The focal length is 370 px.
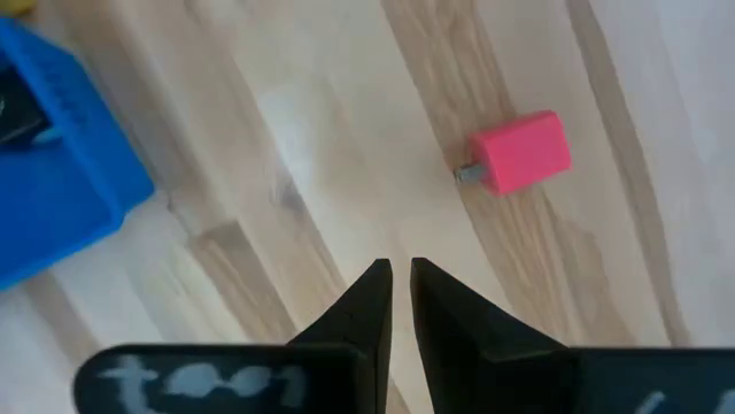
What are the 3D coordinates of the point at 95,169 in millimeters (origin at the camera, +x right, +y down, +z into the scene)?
(-129, -19, 173)

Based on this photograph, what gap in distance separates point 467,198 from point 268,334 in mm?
160

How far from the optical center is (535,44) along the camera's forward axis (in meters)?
0.209

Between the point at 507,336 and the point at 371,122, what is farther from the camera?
the point at 371,122

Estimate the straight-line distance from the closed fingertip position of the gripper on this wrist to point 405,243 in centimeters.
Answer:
12.7

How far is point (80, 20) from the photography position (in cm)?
20.9

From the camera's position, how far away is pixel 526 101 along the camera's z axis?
21.6 centimetres

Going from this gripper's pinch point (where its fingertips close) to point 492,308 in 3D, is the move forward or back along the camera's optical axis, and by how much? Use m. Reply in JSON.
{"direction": "back", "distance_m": 0.035}

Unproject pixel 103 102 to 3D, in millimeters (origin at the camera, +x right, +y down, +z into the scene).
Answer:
(-156, -63, 215)

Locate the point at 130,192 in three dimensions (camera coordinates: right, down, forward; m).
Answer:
(-0.129, -0.009, 0.198)

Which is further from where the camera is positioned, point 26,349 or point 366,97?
point 26,349

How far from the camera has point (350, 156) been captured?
225 millimetres

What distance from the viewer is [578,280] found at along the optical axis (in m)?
0.240

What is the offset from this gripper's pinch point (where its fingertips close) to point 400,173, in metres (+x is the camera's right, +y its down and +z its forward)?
(0.008, -0.042, 0.117)

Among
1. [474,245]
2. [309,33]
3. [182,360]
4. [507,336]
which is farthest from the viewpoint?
[474,245]

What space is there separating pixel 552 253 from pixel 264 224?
184mm

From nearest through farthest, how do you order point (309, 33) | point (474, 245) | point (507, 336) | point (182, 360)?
1. point (182, 360)
2. point (507, 336)
3. point (309, 33)
4. point (474, 245)

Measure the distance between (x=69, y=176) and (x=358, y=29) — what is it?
0.645 feet

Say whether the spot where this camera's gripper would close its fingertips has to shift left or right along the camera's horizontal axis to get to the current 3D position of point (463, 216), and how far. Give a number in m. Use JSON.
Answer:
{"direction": "right", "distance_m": 0.048}

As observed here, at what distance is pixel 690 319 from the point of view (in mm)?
245

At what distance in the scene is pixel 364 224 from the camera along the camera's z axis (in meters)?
0.234

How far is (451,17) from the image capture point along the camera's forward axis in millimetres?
207

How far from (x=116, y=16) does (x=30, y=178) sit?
0.113 metres

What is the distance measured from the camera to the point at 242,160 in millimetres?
226

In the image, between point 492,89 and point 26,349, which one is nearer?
point 492,89

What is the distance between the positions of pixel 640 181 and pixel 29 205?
37.9 cm

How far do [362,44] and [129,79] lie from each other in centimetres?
13.8
